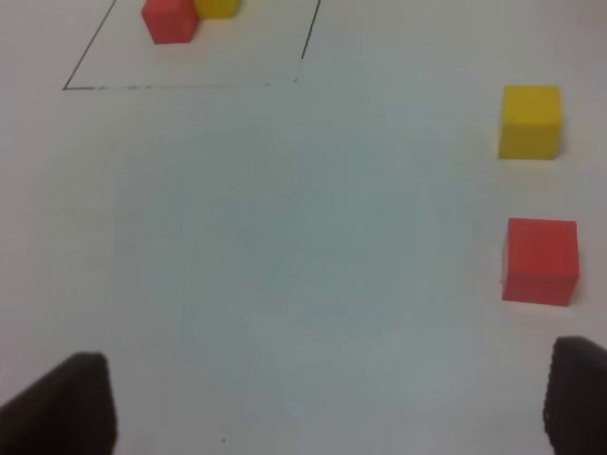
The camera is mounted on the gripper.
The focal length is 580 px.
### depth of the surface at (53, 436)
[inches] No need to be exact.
The surface at (53, 436) sits about 4 in away.

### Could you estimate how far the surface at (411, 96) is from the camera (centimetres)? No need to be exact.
48 cm from the camera.

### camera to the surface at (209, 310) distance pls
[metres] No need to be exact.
The depth is 0.38 m.

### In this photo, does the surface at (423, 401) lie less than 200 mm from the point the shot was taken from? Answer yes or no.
No.

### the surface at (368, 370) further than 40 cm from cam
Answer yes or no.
No.

